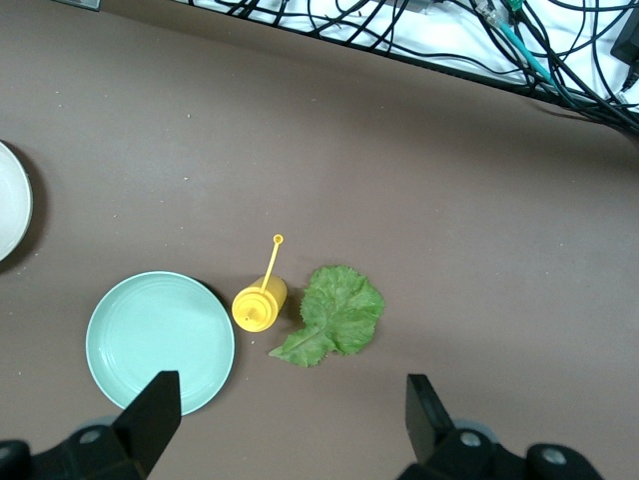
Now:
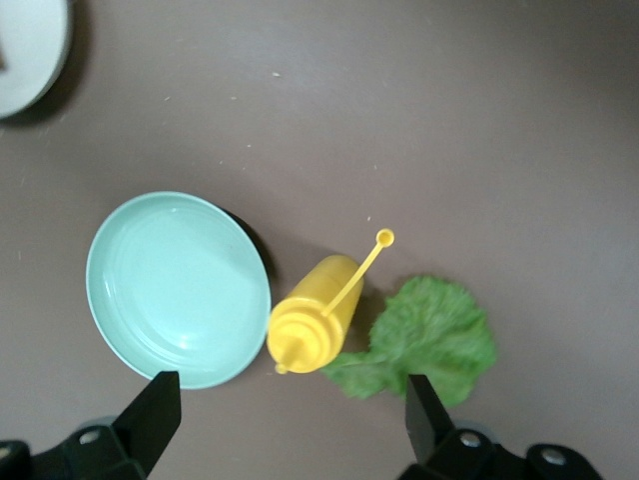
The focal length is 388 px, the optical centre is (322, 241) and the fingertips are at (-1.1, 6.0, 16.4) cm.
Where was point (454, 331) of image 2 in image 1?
[353, 294]
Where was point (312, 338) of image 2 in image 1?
[259, 305]
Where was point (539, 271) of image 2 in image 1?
[386, 240]
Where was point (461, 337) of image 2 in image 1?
[358, 296]
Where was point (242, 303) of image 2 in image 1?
[211, 335]
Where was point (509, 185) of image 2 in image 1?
[350, 197]
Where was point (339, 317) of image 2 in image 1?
[272, 294]
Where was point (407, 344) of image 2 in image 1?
[328, 314]
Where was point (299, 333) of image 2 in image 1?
[251, 304]
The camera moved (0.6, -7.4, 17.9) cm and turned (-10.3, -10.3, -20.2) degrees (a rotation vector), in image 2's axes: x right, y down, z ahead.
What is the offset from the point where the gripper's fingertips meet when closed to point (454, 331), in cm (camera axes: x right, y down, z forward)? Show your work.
Same point in image 1: (353, 294)
Lens distortion: small
With the camera's turn undone = (353, 294) rotated by (10.3, 10.3, 20.2) degrees = (414, 246)
Disparity in y = 246 - 331 = -85 px
Pixels from centre = 246 - 241 = 5 px
Depth = (focal length * move down - pixels from centre * move ahead) / disparity = (388 * (-7.4) - 5 * 17.9) / (-85) = (-2871.2 - 89.5) / (-85) = -2960.7 / (-85) = 34.8 cm
Right of the camera ≈ 12.0 cm
Down from the camera ≈ 8.1 cm
From the fingertips = (right, down, depth) - fingertips = (12.0, 8.1, 34.8) - (-1.1, 6.0, 16.4) = (13.1, 2.1, 18.4) cm
Between the fingers? no
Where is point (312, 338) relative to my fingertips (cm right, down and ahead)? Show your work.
Same point in image 1: (259, 305)
Lens distortion: small
With the camera's turn undone = (259, 305) rotated by (10.3, 10.3, 20.2) degrees = (323, 223)
Disparity in y = 223 - 338 = -115 px
Pixels from centre = 223 - 241 = -18 px
Depth = (focal length * move down - pixels from centre * move ahead) / disparity = (388 * (-7.4) - (-18) * 17.9) / (-115) = (-2871.2 - (-322.2)) / (-115) = -2549 / (-115) = 22.2 cm
Right of the camera = (x - centre x) * depth / focal length = (312 - 322) * 22.2 / 388 = -0.6 cm
Down from the camera = (y - centre y) * depth / focal length = (338 - 241) * 22.2 / 388 = 5.5 cm
From the fingertips = (right, down, depth) - fingertips = (-0.6, 5.5, 22.2) - (-1.1, 6.0, 16.4) = (0.5, -0.5, 5.8) cm
Between the fingers? no
